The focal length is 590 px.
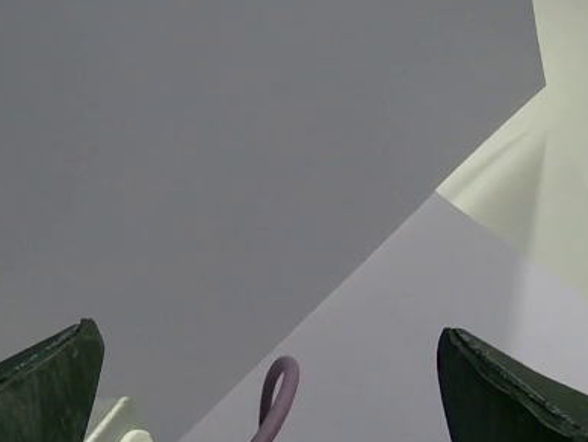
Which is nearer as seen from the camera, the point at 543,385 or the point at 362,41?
the point at 543,385

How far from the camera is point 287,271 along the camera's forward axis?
3.702ft

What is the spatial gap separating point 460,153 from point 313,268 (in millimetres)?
392

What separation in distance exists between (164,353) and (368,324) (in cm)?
40.0

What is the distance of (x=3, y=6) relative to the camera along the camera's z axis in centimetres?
66.1

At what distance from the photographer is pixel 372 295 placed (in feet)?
3.934

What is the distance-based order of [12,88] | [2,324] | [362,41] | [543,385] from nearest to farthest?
[543,385], [12,88], [2,324], [362,41]

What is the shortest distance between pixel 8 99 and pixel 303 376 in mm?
736

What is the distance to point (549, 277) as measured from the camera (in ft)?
3.511

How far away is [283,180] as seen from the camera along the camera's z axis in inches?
39.66

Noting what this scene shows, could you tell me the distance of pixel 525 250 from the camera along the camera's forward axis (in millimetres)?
1188

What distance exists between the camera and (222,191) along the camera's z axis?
949mm

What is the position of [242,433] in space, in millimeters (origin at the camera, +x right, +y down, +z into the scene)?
(-103, 423, 1149)

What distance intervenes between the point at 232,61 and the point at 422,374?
0.633 m

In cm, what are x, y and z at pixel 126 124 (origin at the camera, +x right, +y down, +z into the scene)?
(-22.6, -12.8, 80.5)

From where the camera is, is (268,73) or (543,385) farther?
(268,73)

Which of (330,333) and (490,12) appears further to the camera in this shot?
(330,333)

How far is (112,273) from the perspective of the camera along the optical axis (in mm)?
910

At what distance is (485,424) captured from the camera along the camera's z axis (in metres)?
0.110

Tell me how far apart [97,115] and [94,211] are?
140mm

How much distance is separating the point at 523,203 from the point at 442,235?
0.200 meters

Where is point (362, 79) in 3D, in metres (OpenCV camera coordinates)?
(0.111, -0.230, 0.993)

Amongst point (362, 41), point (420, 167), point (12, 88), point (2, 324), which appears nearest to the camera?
point (12, 88)
